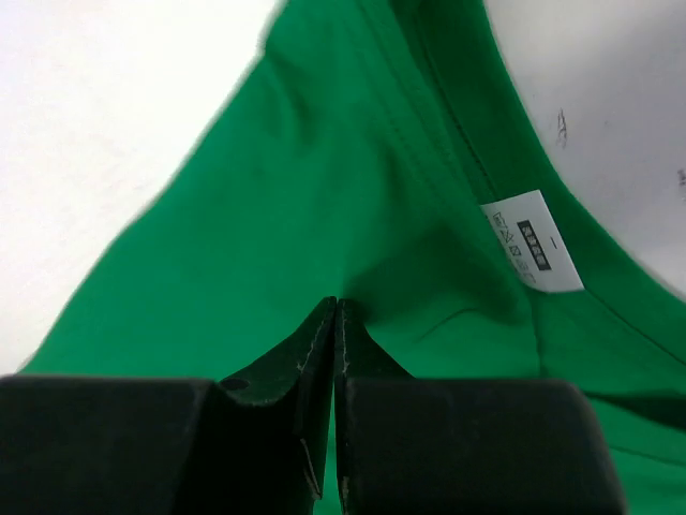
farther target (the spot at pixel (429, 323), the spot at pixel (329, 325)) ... the spot at pixel (429, 323)
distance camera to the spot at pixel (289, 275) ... 17.2 centimetres
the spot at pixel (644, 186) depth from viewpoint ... 12.0 centimetres
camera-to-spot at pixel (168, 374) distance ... 22.8 centimetres
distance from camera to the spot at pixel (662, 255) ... 12.7 centimetres
